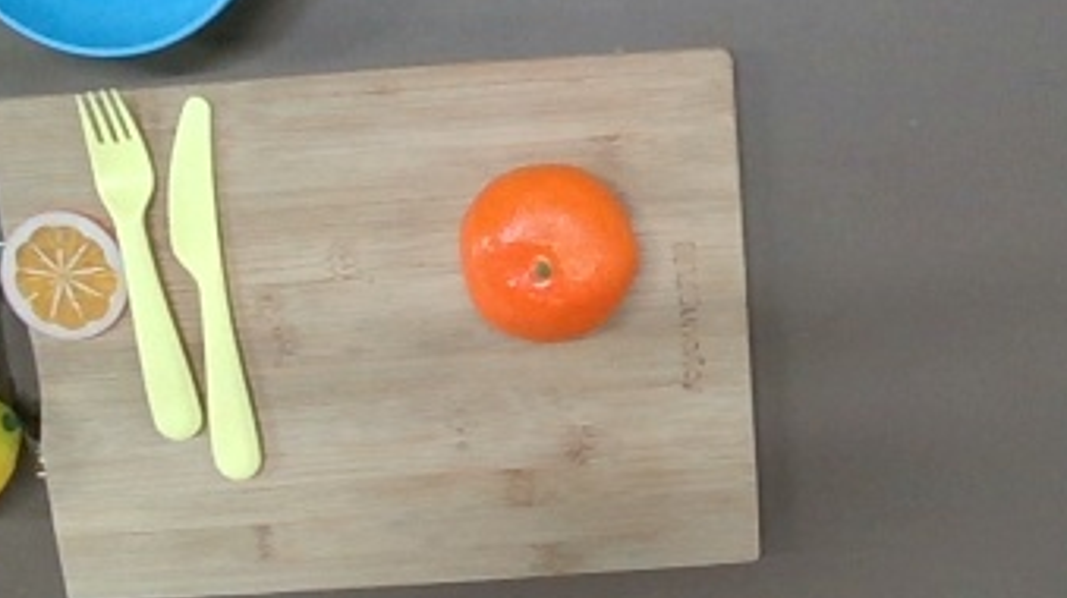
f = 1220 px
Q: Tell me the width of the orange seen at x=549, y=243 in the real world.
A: 7.1 cm.
